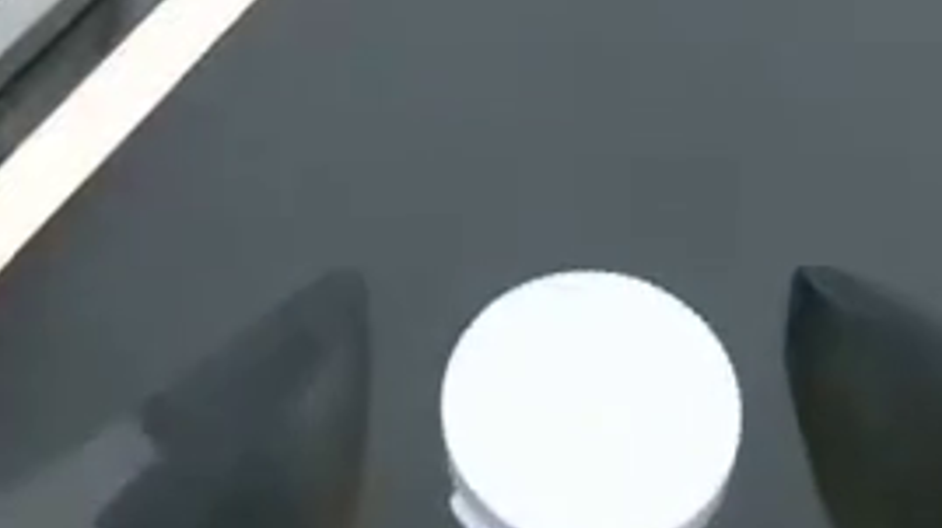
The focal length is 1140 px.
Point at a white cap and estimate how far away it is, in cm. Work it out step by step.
Location: (590, 396)
Edges: (447, 435), (739, 407)
Size in the image = √((739 − 447)² + (435 − 407)²) = 293 px
Real size ≈ 2.6 cm
Depth = focal length × real size ÷ size in the image = 1140 × 2.6 ÷ 293 = 10.1 cm
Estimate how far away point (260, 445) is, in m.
0.07
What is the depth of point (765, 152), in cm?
19.2
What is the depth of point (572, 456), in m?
0.10
